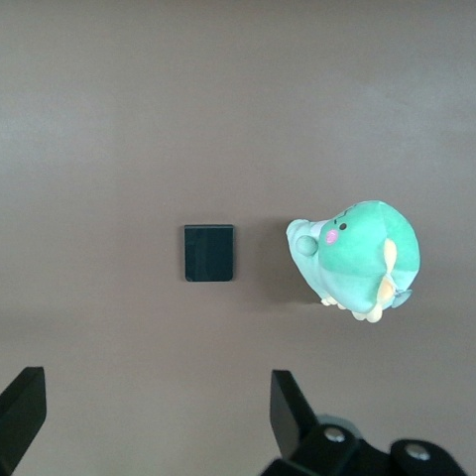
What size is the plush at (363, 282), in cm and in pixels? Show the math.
Physical span ≈ 12.5 cm
Edge pixels: (344, 211), (374, 322)
Span in pixels = √((374 - 344)² + (322 - 211)²) = 115 px
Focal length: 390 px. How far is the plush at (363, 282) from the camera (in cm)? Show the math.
Depth = focal length × physical span / span in pixels = 390 × 12.5 / 115 = 42.4 cm
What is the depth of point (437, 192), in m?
0.556
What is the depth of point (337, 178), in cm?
55.7
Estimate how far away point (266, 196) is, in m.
0.564
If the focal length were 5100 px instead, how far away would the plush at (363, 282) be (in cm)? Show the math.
Depth = focal length × physical span / span in pixels = 5100 × 12.5 / 115 = 554.3 cm
